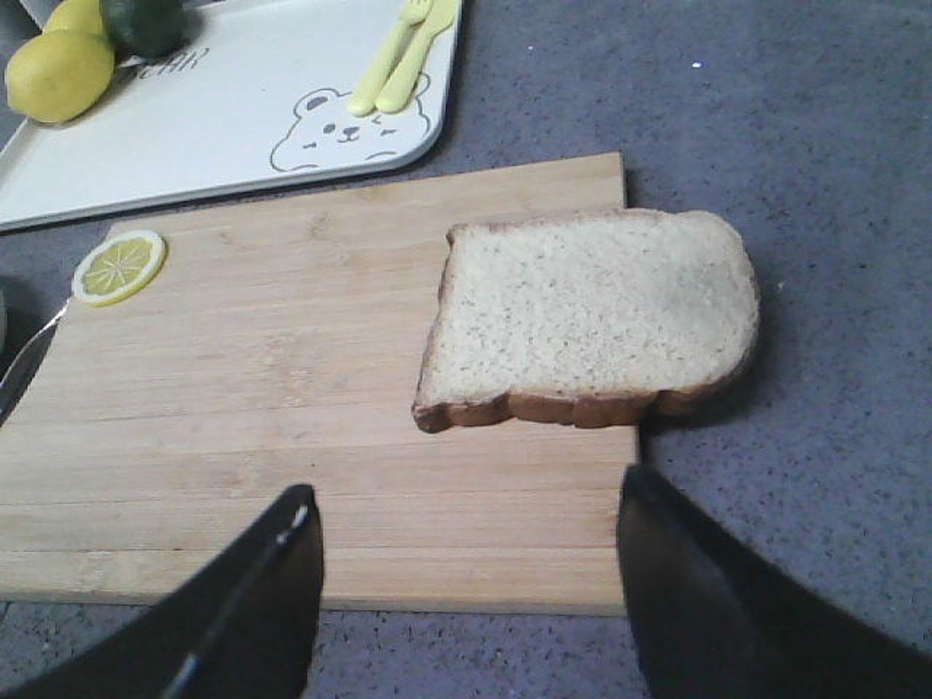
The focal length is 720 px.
**Question:** How far are you from the top bread slice? Measure from the fingertips. (Unit: inches) Round it.
**Answer:** 8

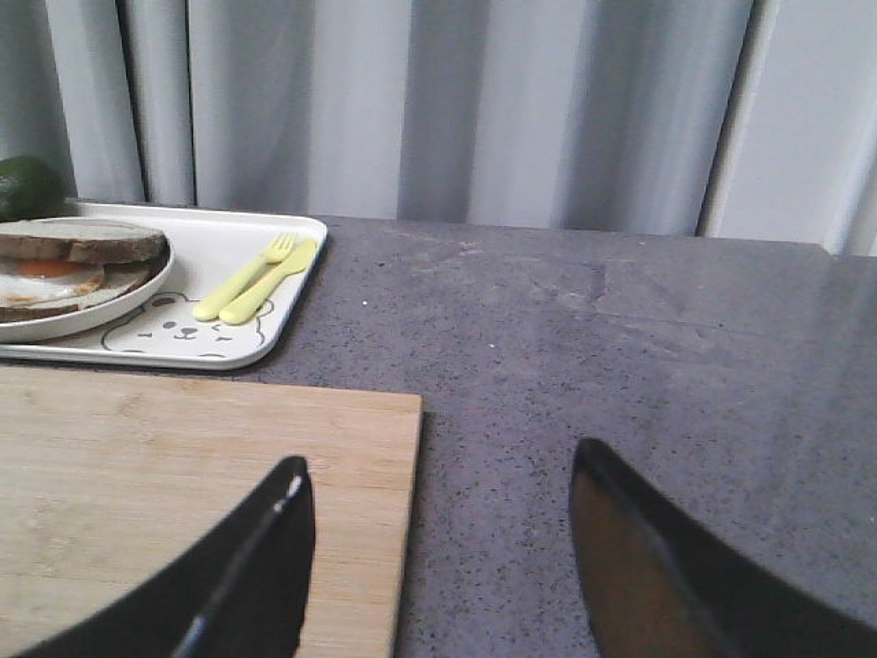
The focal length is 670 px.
**Question:** How far are you from the white tray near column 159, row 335? Measure from the fingertips. (Unit: inches) Round it.
**Answer:** 17

